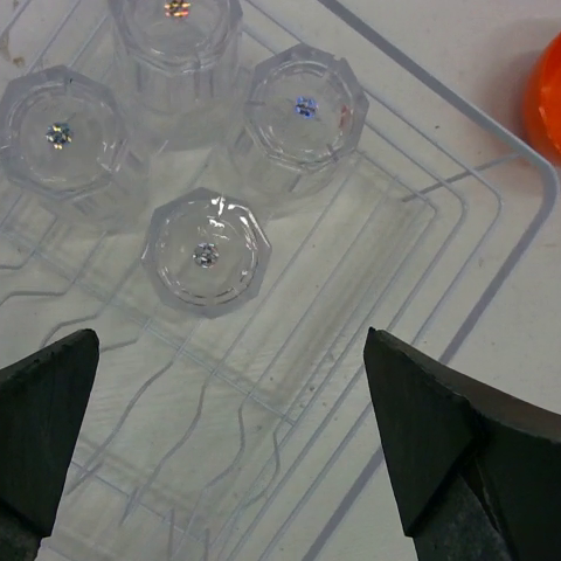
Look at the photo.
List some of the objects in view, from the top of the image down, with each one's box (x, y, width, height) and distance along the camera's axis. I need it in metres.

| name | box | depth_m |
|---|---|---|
| clear plastic cup | [110, 0, 132, 144] | 0.225 |
| clear plastic cup | [228, 44, 140, 170] | 0.233 |
| clear plastic cup | [141, 188, 130, 130] | 0.230 |

